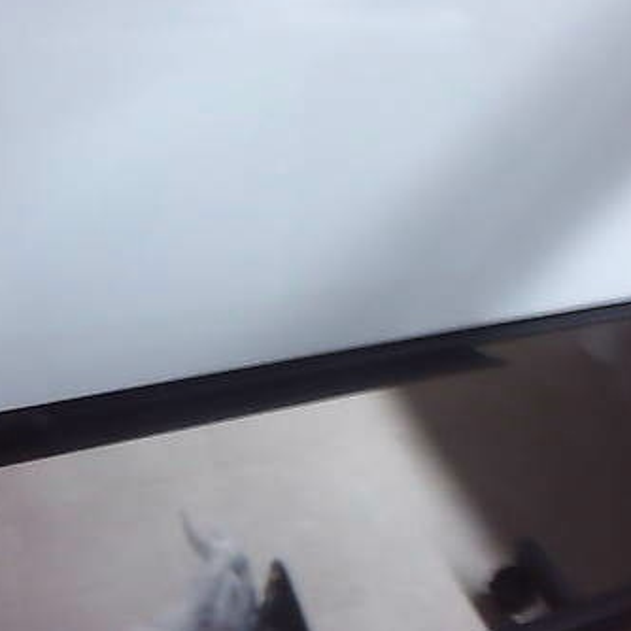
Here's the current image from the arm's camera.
- From the wrist camera, does the whiteboard at pixel (187, 80) show up left or right of the gripper?
= left
- What is the projected distance from the fingertips to the whiteboard at pixel (187, 80) along the approach direction (centimeters)? No need to be exact. Number only.
= 33
